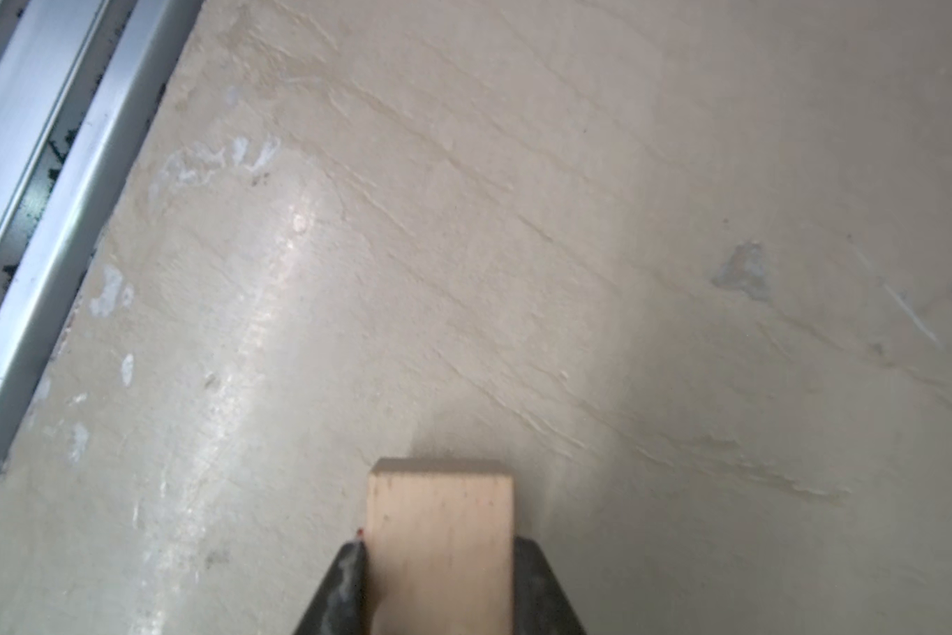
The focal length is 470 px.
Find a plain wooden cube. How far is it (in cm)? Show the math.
Location: (441, 505)
Edge pixels: (367, 551), (512, 554)
Apparent span = √((512 - 367)² + (554 - 551)²) = 145 px
Physical span ≈ 2.8 cm
Depth = focal length · physical span / apparent span = 470 · 2.8 / 145 = 9.1 cm
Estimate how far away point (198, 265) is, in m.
0.131
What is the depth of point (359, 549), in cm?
9.0
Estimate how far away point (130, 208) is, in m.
0.133
